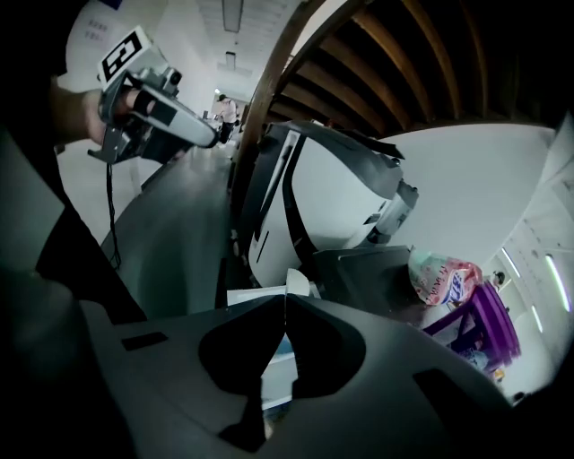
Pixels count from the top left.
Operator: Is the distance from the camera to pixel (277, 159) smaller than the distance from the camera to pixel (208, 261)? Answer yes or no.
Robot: Yes.
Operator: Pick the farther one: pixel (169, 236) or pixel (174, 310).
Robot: pixel (169, 236)
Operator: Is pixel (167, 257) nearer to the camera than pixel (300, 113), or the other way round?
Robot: pixel (167, 257)
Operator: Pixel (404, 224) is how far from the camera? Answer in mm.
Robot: 1094
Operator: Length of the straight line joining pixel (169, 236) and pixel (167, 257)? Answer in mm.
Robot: 247
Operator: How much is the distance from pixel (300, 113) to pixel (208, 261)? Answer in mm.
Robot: 1724
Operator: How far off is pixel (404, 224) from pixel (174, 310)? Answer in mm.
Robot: 2036
